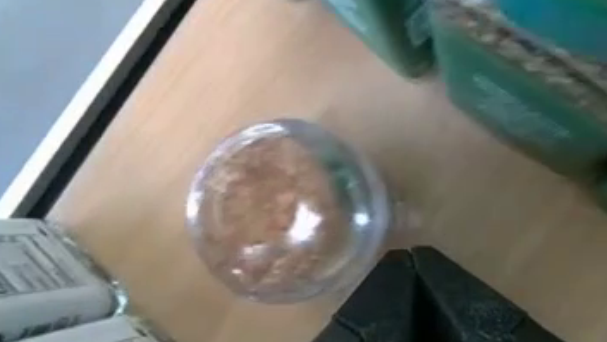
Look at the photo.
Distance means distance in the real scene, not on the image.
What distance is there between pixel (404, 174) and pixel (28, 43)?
1101 millimeters
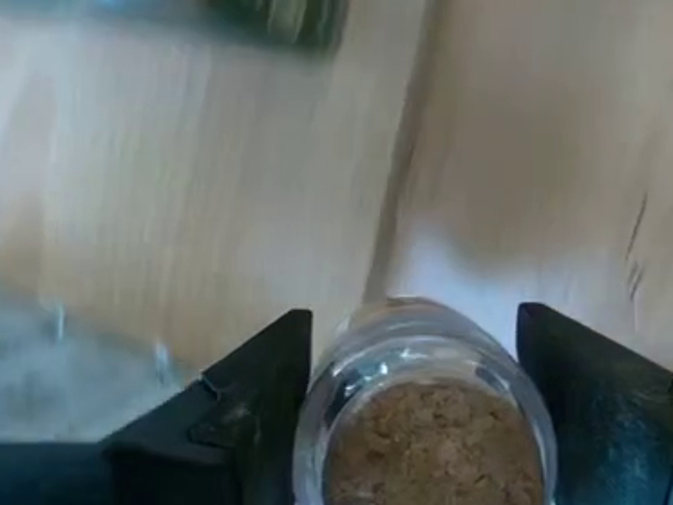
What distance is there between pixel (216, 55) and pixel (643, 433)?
165 millimeters
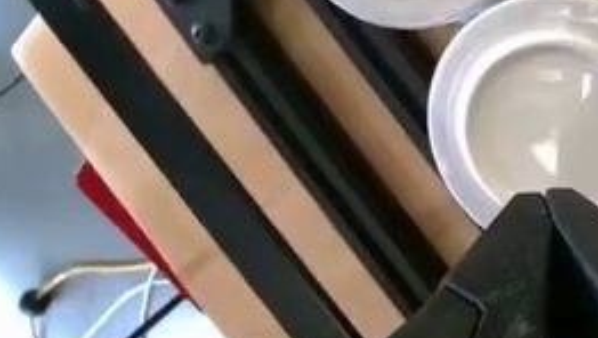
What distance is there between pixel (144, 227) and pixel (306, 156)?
128 millimeters
